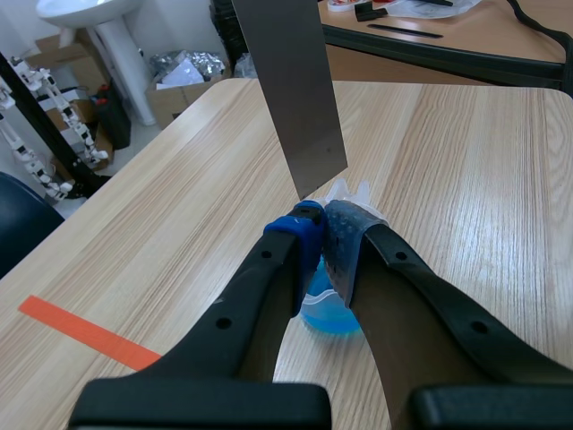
Is it the plate at (292, 89) or the point at (456, 145) that's farther from the camera? Reply in plain English.

The farther one is the point at (456, 145).

Between the point at (286, 369) and the point at (404, 38), which is at greater depth? Reply in plain English.

It's the point at (404, 38).

From where the camera sits, does the point at (466, 300) lie nearer than the point at (111, 373)?

yes

Please identify which of the point at (396, 320) and the point at (448, 238) is nearest the camera. Reply in plain English.

The point at (396, 320) is closer.

how far is the point at (286, 369) from the plate at (292, 89) in real life
Answer in inches. Reply in plain English.

approx 8.6 inches

